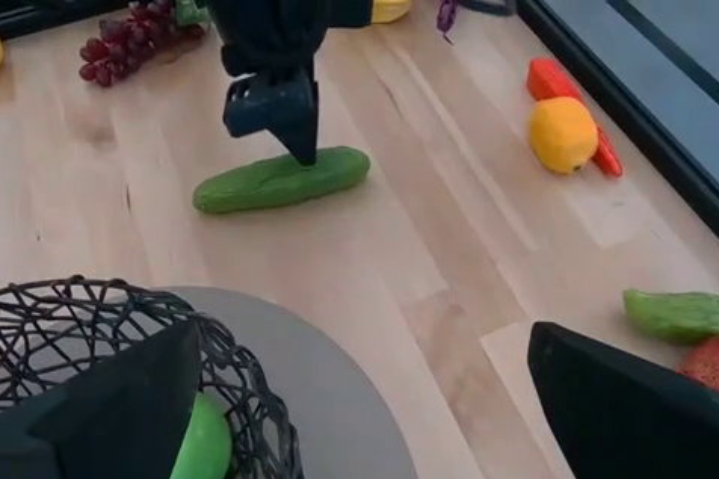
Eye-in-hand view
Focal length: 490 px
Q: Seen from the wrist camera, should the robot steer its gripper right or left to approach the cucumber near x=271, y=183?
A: left
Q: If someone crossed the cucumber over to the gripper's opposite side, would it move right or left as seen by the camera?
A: right
